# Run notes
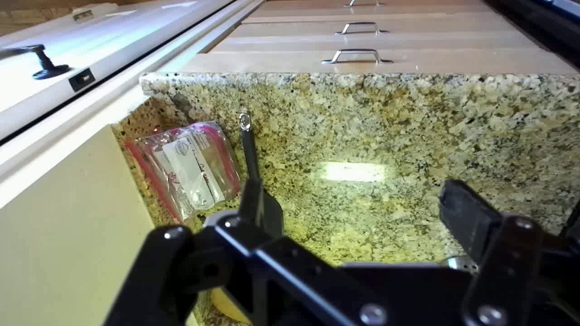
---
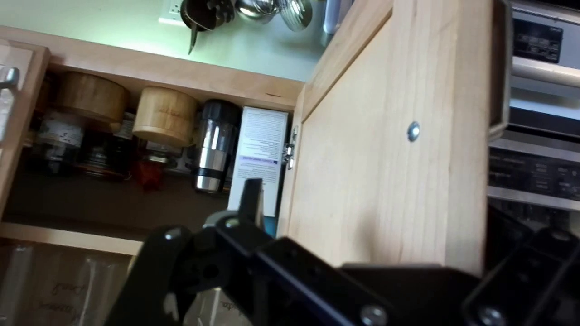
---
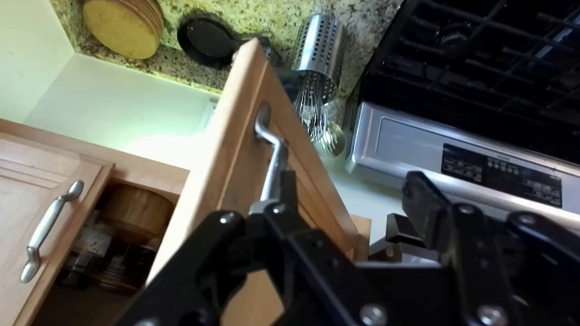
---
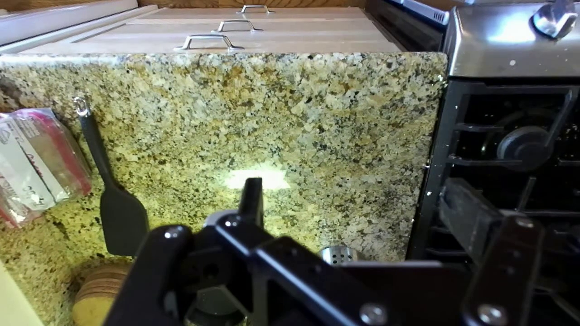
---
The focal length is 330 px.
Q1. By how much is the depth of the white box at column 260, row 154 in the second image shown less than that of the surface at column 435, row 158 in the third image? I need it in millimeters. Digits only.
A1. 301

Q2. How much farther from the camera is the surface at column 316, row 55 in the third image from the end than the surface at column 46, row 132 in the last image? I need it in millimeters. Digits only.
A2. 302

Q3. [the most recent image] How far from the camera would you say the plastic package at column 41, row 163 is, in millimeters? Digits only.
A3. 550

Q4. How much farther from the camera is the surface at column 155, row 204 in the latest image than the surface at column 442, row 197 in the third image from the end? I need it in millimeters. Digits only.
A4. 553

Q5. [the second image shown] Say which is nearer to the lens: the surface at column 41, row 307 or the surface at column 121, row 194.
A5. surface at column 41, row 307

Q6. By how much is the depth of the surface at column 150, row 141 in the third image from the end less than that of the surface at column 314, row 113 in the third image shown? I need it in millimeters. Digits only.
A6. 218

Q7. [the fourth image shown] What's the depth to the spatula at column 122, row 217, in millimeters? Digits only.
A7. 674

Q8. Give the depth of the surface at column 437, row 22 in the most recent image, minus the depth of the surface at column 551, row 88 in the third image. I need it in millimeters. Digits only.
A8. -266

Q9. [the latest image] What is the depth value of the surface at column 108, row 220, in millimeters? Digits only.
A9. 681

